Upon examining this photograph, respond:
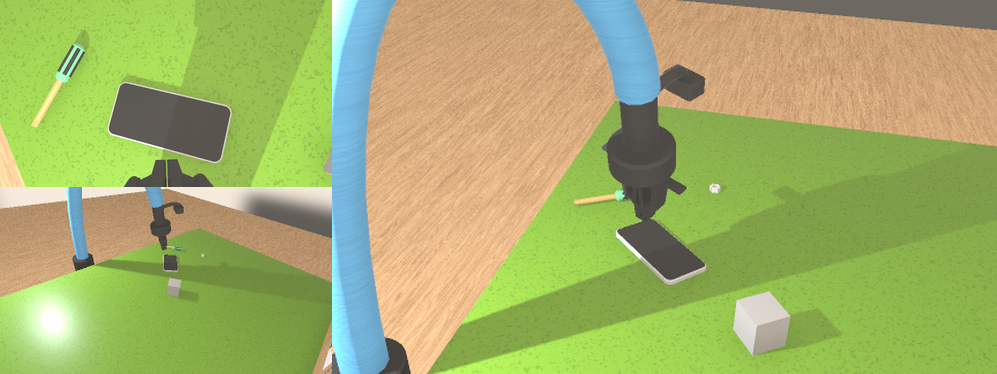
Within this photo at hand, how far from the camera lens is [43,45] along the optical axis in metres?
0.29

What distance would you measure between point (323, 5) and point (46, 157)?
40.8 cm

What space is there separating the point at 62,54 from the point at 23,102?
0.09m

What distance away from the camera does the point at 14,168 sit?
1199 millimetres

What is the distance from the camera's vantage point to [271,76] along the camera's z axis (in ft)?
0.82

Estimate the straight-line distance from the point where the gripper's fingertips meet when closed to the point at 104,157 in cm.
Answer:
12.6

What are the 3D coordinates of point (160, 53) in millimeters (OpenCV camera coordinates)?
(-8, -53, 271)

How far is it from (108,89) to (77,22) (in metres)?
0.11

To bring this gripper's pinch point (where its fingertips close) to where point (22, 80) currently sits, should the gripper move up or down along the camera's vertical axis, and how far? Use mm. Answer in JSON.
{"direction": "up", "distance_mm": 82}

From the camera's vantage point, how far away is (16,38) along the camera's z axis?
0.30 meters

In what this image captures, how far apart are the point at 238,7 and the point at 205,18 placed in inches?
1.78

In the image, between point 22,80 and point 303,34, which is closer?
point 303,34

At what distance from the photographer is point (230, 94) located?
25.4cm

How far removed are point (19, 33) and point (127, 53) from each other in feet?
0.56

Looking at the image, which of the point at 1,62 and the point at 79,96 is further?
the point at 1,62

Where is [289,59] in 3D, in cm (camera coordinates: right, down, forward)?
(15.3, -4.3, 25.1)

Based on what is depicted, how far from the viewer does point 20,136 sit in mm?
279

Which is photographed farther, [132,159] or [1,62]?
[1,62]

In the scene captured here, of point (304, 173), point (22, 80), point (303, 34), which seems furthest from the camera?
point (22, 80)

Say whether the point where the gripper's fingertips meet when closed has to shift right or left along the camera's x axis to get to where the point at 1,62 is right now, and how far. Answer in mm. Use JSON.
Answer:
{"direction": "left", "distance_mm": 241}

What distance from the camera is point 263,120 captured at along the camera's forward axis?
0.804ft

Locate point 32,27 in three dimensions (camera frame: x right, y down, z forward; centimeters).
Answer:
(-19.6, -9.7, 29.9)

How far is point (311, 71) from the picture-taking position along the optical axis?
24.6 centimetres

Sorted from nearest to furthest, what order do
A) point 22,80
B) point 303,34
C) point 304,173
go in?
point 304,173
point 303,34
point 22,80

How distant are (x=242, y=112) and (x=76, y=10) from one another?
270mm

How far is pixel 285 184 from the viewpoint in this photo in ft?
0.77

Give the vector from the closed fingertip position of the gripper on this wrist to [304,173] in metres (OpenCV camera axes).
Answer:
(0.158, 0.028, 0.067)
